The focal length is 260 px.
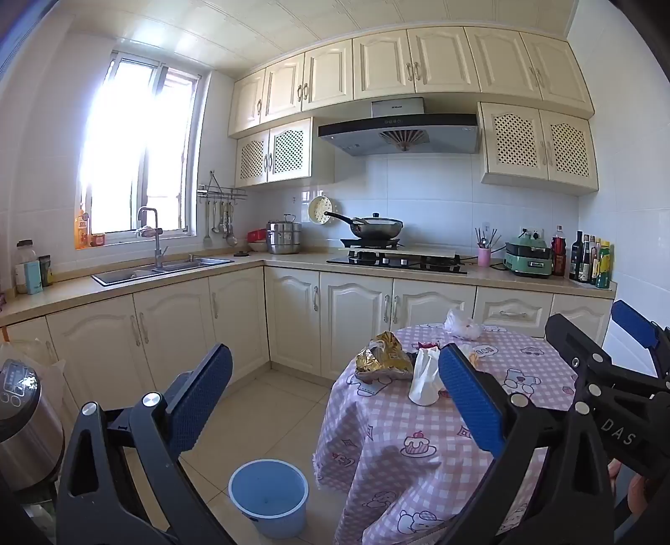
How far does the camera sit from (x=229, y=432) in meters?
1.054

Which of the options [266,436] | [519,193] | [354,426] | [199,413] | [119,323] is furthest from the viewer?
[519,193]

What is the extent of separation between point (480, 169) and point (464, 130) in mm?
419

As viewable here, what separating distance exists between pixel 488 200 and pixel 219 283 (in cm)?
169.1

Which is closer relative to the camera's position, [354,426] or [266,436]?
[354,426]

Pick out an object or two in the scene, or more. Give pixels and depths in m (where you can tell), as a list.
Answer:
- sink (161,266)
- wok (377,228): 1.447 m
- table (419,453): 0.273 m
- blue bin (269,497)
- steel appliance (25,419)
- gold bag (382,354): 0.461 m

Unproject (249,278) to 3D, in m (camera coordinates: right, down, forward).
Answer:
(-0.503, 0.036, 1.471)

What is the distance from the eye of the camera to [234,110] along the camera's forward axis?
1715mm

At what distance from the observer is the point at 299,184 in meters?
1.880

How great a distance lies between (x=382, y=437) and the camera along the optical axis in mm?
325

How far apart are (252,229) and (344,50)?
5.314ft

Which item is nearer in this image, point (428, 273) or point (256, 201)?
point (428, 273)

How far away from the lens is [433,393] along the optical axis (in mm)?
365

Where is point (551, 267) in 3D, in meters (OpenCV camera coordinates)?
(1.097, -0.028, 0.973)

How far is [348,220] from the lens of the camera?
4.702 ft

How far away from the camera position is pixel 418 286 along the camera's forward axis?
1171 millimetres

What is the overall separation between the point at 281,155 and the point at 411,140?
3.023ft

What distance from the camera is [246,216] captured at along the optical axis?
6.850 ft
